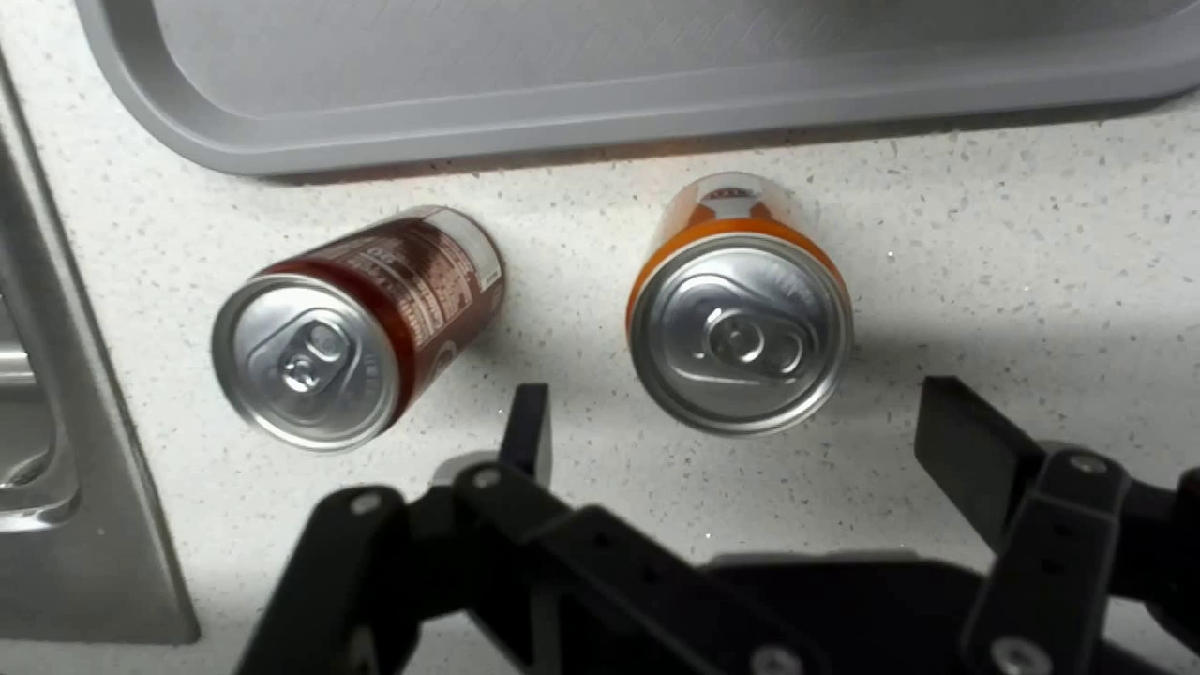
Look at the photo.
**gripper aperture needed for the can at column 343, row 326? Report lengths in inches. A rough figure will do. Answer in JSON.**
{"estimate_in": 2}

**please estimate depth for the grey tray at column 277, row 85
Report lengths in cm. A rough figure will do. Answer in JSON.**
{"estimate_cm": 26}

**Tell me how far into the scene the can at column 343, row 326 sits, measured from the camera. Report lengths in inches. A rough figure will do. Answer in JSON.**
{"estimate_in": 7}

